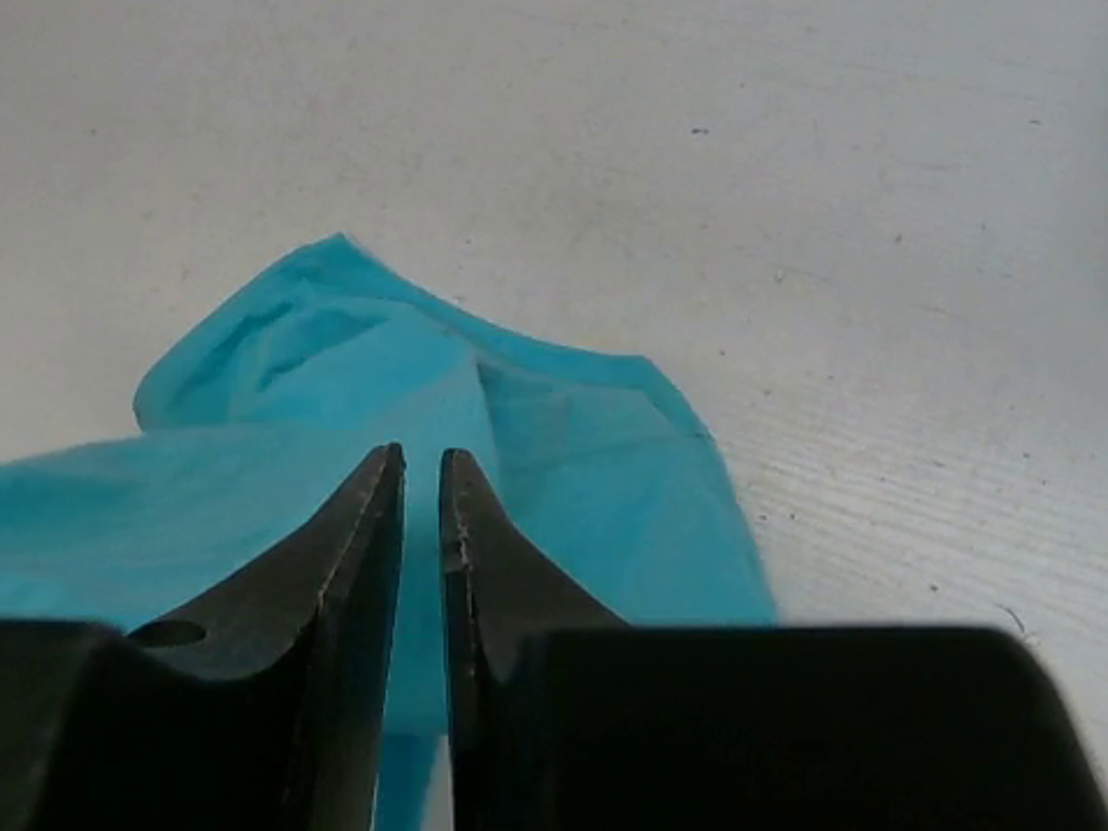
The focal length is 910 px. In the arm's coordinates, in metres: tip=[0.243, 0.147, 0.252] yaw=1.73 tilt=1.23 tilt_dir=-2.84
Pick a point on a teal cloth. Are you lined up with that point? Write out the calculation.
Teal cloth: at (598, 472)
Where the gripper would land if lowered vertically: (650, 586)
Offset right in the picture ≈ -0.018 m
Offset up in the picture ≈ 0.045 m
Picture right, in the arm's axes = (cos(yaw), sin(yaw)) = (cos(1.73), sin(1.73)) = (-0.159, 0.987)
Picture up, in the arm's axes = (-sin(yaw), cos(yaw)) = (-0.987, -0.159)
Move = offset right × picture right + offset up × picture up = -0.018 × (-0.159, 0.987) + 0.045 × (-0.987, -0.159) = (-0.042, -0.025) m
Target = tip + move = (0.243, 0.147) + (-0.042, -0.025) = (0.201, 0.122) m
Distance to move = √((-0.042)² + (-0.025)²) = 0.049 m
Lined up (within 0.02 m)? 0.049 ≥ 0.02, so no
